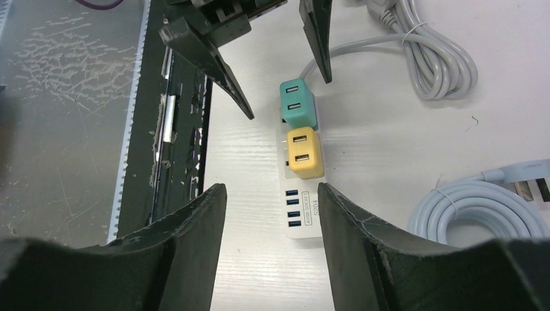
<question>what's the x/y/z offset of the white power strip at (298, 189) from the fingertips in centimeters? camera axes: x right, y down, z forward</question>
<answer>[2.7, 1.7, 13.8]</answer>
